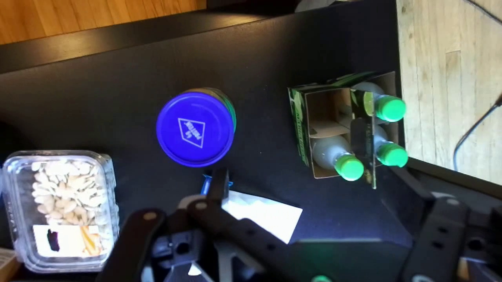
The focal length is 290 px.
<question>What's the actual width across the blue lid at (194,120) (mm)? Number only.</question>
<answer>87</answer>
<question>what is distance of the blue lid at (194,120) to the camera
In mm, please. Number only.</question>
<answer>330</answer>
